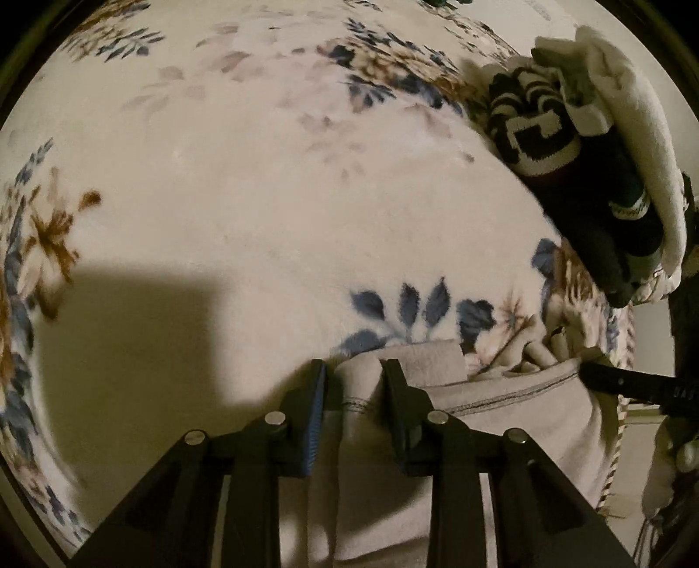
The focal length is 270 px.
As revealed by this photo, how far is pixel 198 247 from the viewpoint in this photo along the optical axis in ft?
0.299

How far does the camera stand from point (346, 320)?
0.109 meters

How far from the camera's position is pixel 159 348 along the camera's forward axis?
79mm

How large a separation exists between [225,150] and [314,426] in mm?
121

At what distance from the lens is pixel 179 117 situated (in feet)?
0.305

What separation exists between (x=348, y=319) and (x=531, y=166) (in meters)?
0.209

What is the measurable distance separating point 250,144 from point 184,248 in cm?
5.9

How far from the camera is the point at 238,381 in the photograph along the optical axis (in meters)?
0.088

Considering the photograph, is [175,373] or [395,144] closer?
[175,373]

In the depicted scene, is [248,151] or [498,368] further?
[498,368]

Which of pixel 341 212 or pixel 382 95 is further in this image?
pixel 382 95

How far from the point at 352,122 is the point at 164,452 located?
0.611 feet

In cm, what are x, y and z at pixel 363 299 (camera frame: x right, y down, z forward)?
(0.6, 0.1, 11.4)

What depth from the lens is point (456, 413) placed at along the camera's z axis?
0.347 ft

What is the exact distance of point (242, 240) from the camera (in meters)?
0.099

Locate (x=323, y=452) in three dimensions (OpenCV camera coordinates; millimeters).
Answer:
(-11, 62, 93)

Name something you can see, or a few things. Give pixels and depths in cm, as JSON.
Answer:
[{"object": "plush cream blanket", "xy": [244, 184], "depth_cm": 10.2}]

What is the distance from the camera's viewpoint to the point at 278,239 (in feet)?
0.342
